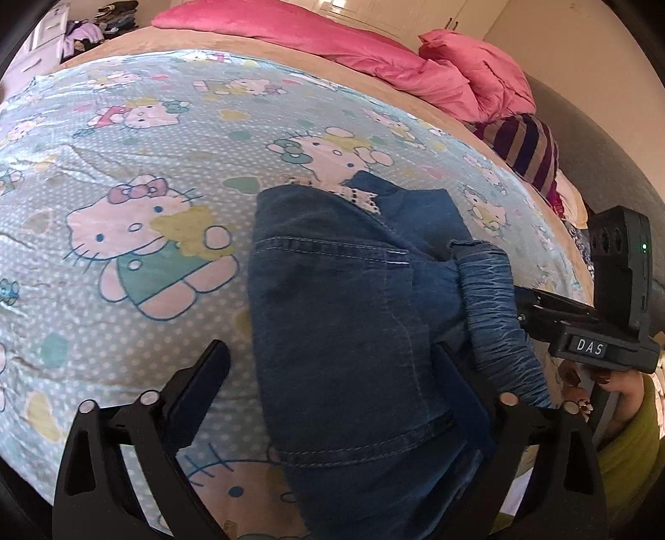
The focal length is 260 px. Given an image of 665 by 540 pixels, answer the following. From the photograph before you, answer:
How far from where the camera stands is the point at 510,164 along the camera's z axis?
716 millimetres

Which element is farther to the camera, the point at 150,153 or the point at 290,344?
the point at 150,153

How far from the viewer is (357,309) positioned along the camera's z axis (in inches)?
4.29

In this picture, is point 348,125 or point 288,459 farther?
point 348,125

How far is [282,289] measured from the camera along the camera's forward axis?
0.111 m

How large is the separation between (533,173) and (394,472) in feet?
3.376

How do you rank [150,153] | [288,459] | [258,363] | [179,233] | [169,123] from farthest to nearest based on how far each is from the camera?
[169,123] → [150,153] → [179,233] → [258,363] → [288,459]

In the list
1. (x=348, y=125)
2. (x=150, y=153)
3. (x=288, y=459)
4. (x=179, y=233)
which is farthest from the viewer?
(x=348, y=125)

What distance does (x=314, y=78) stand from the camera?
379 millimetres

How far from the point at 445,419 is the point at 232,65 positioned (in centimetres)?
52.9

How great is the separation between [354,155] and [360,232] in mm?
155

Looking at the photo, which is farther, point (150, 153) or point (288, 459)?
point (150, 153)

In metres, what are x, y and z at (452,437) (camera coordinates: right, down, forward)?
(0.050, 0.070, 0.082)

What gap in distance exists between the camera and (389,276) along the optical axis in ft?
0.399

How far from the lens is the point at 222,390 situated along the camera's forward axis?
0.097 metres

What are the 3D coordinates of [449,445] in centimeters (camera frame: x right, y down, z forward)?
(4.9, 7.3, 8.0)

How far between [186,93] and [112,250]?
0.794ft

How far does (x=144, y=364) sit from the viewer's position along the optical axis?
8.7cm

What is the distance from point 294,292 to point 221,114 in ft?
0.746

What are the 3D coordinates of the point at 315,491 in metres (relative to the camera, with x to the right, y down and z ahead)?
(-0.006, 0.085, 0.071)

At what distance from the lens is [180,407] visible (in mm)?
65

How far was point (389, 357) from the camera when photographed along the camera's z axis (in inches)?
3.84

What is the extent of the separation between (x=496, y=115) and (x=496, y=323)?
1132 mm
